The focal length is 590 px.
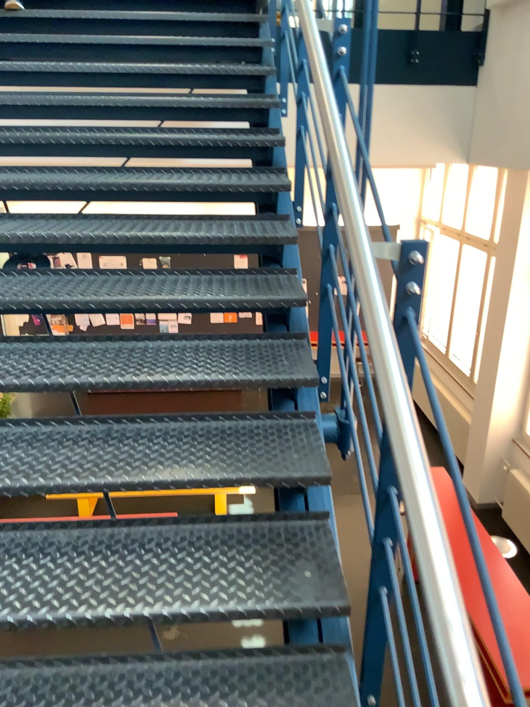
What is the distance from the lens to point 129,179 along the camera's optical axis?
8.25ft

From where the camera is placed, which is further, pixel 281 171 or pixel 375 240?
pixel 281 171

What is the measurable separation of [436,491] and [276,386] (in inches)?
45.1

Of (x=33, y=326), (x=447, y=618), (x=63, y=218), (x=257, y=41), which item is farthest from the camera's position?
(x=257, y=41)

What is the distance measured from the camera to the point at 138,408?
1.81 meters

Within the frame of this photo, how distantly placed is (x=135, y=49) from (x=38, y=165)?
114 centimetres

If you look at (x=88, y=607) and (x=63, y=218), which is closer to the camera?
(x=88, y=607)

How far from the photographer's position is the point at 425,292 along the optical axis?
1.20 metres

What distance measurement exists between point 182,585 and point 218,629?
0.46 ft

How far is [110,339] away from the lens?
2033 millimetres

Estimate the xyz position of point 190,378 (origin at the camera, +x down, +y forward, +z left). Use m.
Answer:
(0.10, 1.81, 0.23)

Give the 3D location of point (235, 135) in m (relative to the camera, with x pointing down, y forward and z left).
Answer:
(-1.04, 2.89, 0.14)

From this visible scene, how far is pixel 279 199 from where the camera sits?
257cm

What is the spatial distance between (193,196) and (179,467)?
134cm

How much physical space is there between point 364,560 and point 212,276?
3.79 ft

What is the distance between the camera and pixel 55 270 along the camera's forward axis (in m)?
2.17

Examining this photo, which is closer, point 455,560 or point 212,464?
point 455,560

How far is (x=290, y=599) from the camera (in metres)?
1.39

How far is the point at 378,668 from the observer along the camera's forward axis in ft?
4.64

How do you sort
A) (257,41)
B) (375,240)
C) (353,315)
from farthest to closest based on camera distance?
(257,41) → (353,315) → (375,240)

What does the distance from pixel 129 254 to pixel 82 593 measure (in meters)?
1.26

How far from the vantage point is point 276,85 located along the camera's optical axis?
3.11m

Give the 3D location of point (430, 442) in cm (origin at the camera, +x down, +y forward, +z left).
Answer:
(16, 95, -27)
